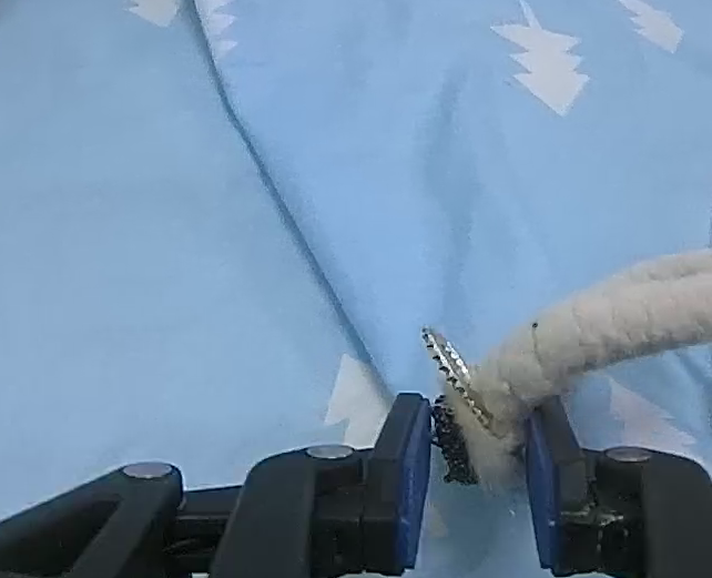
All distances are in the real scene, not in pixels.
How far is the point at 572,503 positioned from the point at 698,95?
0.211 metres

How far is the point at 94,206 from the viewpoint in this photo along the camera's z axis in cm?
22.4

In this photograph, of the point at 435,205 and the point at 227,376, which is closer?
the point at 227,376

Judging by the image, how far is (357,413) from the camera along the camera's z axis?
209mm

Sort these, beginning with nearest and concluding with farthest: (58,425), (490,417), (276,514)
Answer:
1. (276,514)
2. (490,417)
3. (58,425)

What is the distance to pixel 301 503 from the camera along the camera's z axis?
0.095 m

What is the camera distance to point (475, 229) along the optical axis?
9.14 inches

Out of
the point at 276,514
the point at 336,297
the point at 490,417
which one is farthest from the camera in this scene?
the point at 336,297

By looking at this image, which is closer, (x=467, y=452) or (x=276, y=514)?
(x=276, y=514)

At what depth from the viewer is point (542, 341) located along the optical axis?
0.145 metres

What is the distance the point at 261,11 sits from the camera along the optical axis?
25.7 cm

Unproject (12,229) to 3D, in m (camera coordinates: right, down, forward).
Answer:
(-0.096, -0.015, 0.217)

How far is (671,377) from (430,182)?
0.288 feet

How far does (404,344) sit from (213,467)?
5.8 cm

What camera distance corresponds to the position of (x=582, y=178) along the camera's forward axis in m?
0.246

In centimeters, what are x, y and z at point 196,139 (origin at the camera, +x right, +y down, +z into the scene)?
(-4.7, -4.3, 23.8)

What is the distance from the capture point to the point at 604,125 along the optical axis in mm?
257

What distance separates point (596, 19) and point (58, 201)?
19.4cm

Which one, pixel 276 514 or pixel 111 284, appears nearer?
pixel 276 514

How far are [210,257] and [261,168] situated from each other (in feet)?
0.105

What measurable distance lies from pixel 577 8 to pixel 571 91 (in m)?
0.044

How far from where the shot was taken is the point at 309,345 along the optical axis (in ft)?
0.707

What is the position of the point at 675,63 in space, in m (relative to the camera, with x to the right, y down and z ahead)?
(0.114, -0.081, 0.275)
